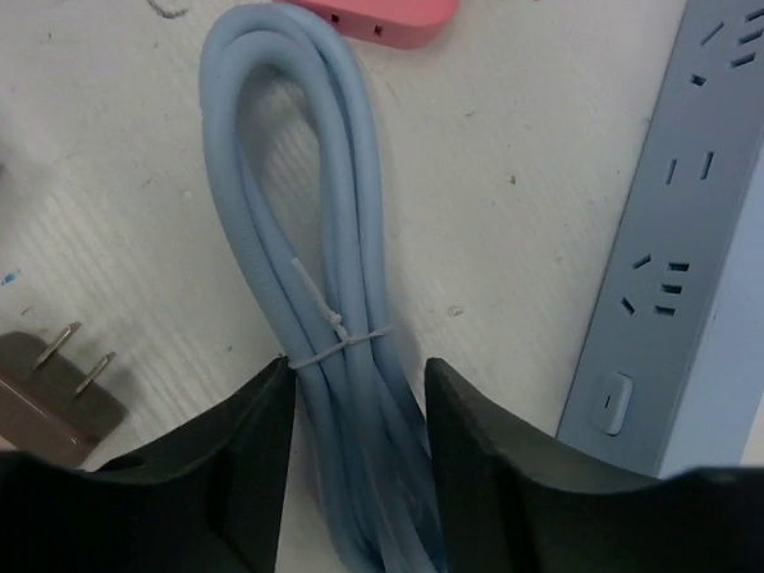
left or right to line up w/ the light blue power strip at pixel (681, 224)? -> right
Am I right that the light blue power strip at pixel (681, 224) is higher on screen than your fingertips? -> yes
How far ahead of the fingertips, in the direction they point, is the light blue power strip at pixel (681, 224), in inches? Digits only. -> 1.0
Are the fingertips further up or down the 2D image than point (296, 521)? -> up
